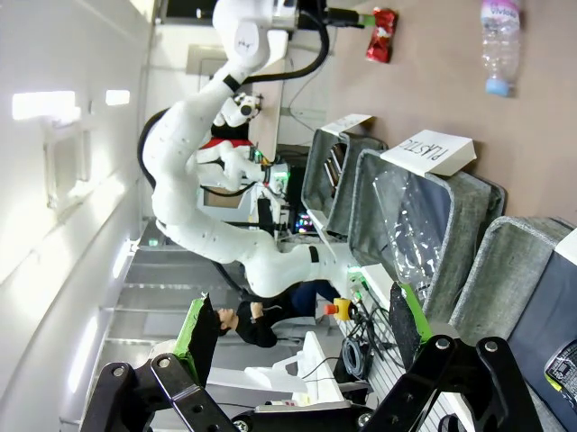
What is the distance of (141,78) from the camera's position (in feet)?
15.672

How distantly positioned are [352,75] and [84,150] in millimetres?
3101

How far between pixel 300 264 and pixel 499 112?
655 mm

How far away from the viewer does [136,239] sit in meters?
5.159

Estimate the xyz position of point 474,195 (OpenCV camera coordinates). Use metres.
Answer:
(0.234, -0.033, 0.368)

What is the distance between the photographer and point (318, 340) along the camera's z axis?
1.211 metres

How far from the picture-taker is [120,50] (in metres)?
3.622

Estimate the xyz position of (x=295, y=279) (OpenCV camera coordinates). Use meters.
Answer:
(0.019, 0.163, 0.924)

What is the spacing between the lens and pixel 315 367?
1.102 meters

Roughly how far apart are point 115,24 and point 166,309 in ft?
12.361

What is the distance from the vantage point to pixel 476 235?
1.237ft

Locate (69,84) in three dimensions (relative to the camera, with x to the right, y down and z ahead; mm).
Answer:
(-2086, -1318, 2453)

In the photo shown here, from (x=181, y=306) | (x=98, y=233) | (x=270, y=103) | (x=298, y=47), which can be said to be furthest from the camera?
(x=181, y=306)

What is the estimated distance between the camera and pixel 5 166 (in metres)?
1.607

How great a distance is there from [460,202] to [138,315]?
411.2 cm

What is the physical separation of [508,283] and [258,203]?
207.7cm

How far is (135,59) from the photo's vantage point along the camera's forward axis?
14.181ft

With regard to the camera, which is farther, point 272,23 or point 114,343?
point 114,343

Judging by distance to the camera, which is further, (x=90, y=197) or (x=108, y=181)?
(x=108, y=181)

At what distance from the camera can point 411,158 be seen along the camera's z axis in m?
0.458

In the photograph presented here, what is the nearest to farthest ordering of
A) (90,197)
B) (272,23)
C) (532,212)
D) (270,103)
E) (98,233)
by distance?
(532,212)
(272,23)
(270,103)
(90,197)
(98,233)

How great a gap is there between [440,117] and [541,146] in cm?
22.0

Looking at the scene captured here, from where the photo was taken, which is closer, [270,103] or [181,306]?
[270,103]
